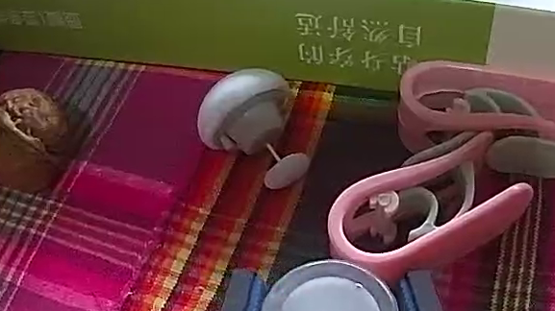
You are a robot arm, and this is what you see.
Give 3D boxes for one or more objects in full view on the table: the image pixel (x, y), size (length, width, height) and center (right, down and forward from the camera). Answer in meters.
- gray mushroom-shaped object: [243, 112]; [0.023, 0.022, 0.024]; [-0.006, -0.004, 0.147] m

